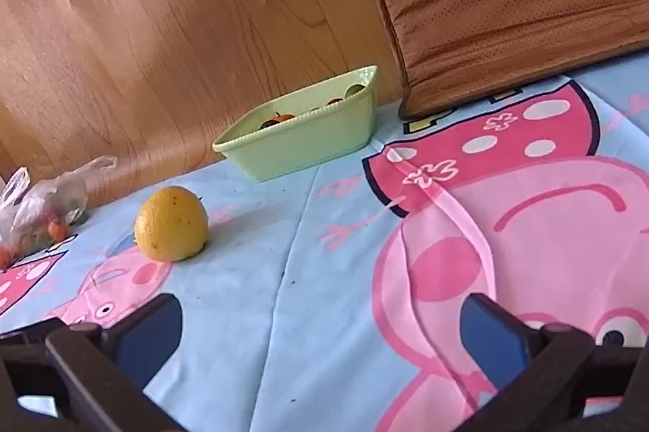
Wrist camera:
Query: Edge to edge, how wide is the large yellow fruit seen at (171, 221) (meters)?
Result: About 0.060 m
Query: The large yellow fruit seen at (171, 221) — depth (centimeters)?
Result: About 38.8 cm
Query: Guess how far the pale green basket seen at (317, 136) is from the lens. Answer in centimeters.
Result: About 46.6 cm
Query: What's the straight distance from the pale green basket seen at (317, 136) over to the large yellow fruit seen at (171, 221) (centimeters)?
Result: About 15.8 cm
